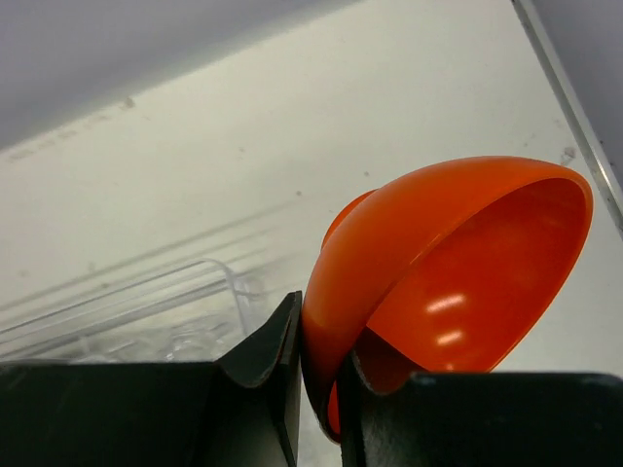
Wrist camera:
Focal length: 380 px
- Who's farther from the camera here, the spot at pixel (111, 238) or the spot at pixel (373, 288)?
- The spot at pixel (111, 238).
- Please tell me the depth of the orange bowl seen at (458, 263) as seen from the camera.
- About 17.1 centimeters.
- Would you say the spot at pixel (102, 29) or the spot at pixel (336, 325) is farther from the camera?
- The spot at pixel (102, 29).
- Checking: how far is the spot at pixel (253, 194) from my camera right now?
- About 42.4 centimeters.
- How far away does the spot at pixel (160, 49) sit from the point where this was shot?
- About 45.3 centimeters.
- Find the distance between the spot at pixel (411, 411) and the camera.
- About 3.4 centimeters.
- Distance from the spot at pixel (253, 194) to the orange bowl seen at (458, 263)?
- About 29.3 centimeters.
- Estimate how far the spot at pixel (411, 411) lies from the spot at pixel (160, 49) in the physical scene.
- About 52.4 centimeters.
